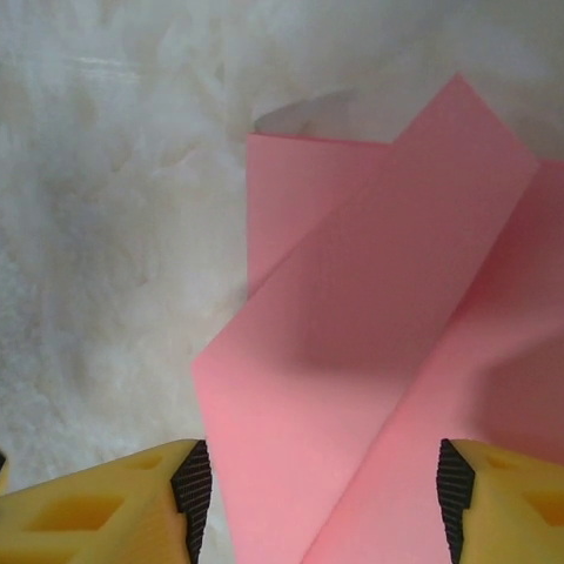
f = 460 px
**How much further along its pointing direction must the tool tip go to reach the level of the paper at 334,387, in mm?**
roughly 27 millimetres

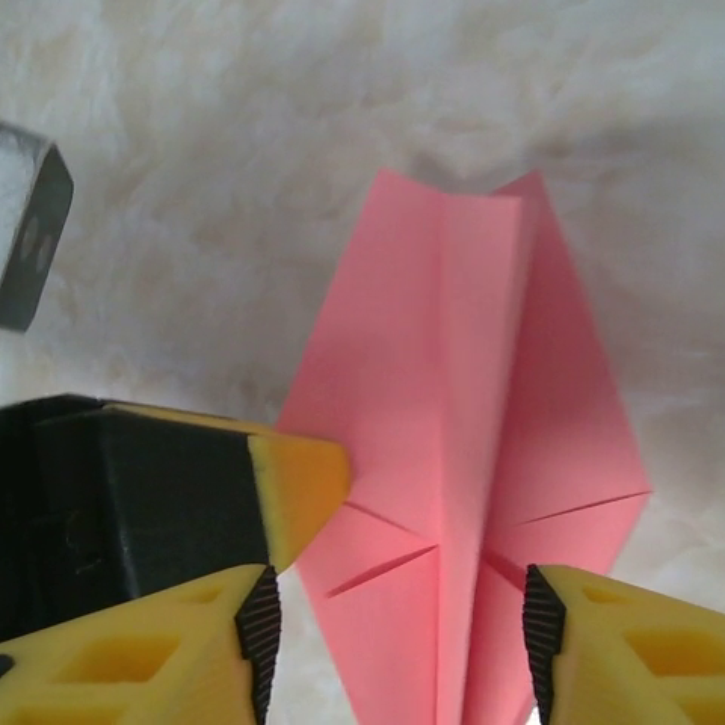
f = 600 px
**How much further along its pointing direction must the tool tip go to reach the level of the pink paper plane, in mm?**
roughly 90 millimetres

